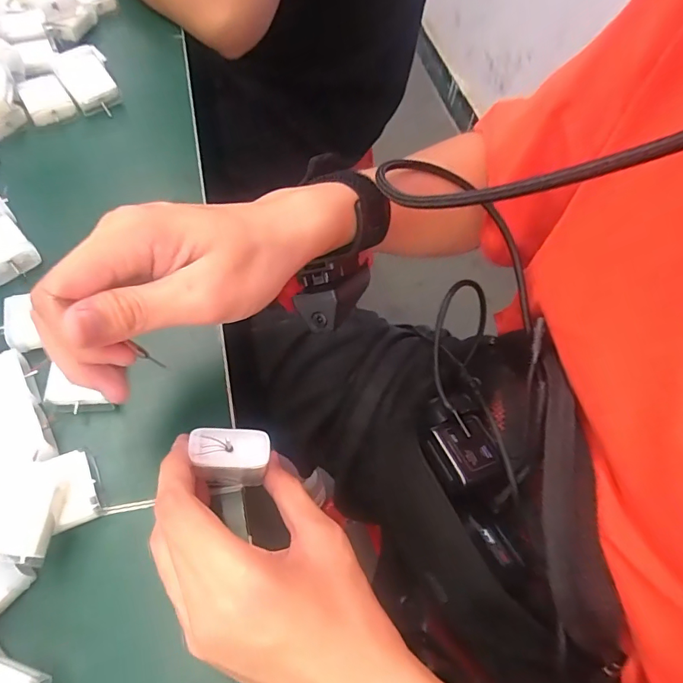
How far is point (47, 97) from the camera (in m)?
0.423
